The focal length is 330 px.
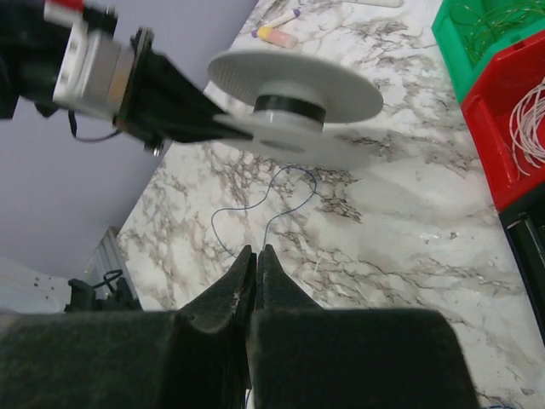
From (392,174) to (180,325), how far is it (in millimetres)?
391

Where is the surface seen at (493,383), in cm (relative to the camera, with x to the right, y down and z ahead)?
(18.1, 14.6, 27.3)

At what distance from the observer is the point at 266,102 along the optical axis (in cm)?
35.5

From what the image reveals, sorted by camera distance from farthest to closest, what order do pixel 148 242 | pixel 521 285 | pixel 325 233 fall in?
pixel 148 242 → pixel 325 233 → pixel 521 285

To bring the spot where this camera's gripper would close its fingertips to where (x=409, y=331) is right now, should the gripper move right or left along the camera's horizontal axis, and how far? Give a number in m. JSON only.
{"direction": "right", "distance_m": 0.019}

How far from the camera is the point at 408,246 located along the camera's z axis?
0.355 meters

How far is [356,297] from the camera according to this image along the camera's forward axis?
375 millimetres

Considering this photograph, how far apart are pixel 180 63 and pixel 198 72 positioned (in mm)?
50

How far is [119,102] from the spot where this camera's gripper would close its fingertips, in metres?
0.179

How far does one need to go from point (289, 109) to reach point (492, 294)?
0.257 m

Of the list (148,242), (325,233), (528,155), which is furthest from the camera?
(148,242)

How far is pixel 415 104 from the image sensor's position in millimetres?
407

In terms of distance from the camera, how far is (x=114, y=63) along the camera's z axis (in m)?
0.234

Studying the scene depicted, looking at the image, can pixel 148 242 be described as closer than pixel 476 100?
No

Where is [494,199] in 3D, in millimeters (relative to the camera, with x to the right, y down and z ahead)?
(193, -6, 291)

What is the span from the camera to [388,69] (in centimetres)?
45.2

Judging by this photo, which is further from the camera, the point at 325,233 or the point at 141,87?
the point at 325,233

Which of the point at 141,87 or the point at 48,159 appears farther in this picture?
the point at 48,159

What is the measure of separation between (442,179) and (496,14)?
19.1 centimetres

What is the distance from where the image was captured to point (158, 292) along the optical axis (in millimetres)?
632

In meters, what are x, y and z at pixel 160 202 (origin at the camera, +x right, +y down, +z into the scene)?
(-0.255, -0.010, 0.743)

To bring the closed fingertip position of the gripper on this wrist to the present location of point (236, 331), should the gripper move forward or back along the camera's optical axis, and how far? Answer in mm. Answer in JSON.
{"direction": "back", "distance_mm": 108}

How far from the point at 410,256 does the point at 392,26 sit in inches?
13.08

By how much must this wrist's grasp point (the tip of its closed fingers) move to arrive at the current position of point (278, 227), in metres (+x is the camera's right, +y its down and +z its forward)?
(0.010, 0.011, 0.339)

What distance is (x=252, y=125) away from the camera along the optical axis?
0.309 metres

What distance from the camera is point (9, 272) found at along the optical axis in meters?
0.478
